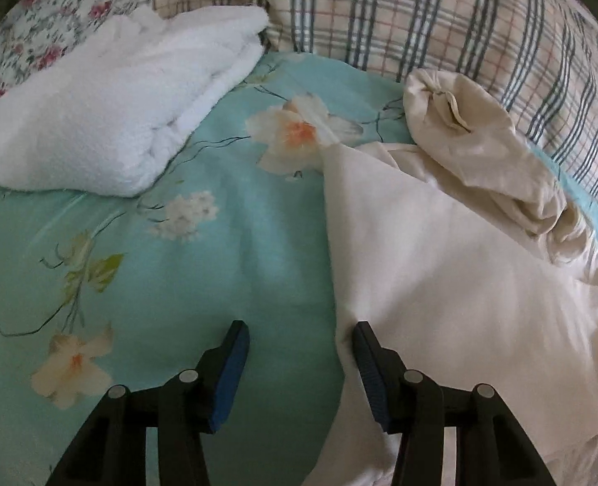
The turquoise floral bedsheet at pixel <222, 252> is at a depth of 15.2cm.
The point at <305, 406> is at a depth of 9.9cm.
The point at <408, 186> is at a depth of 16.4cm.
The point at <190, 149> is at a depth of 21.2cm.
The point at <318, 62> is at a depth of 29.3cm.
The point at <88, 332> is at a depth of 11.3cm.
